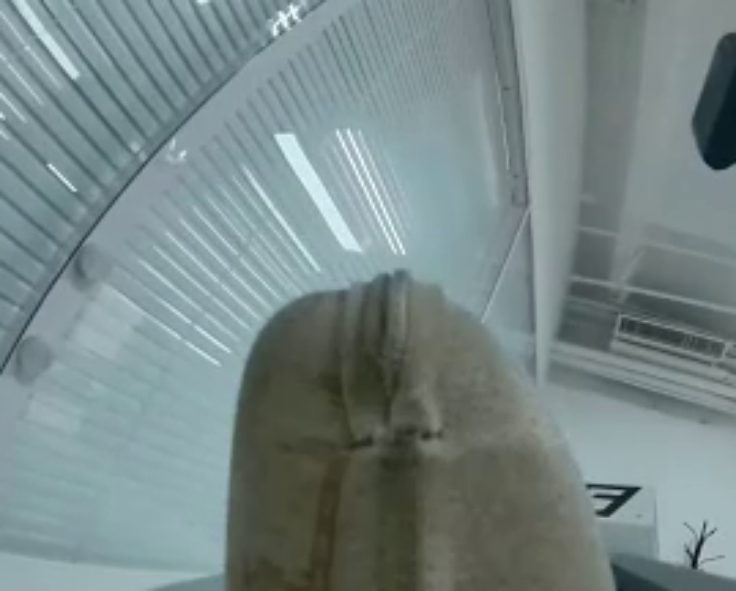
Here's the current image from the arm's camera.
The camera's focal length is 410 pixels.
Between the surface at 608,357 and the surface at 666,129, the one lying at greater depth is the surface at 608,357.
From the viewpoint of this photo, the surface at 340,45 is 623 millimetres away.
The surface at 269,283 is farther from the camera than the surface at 165,244 by 155 millimetres.
The z-distance from the camera to the surface at 425,56 is 824 millimetres.
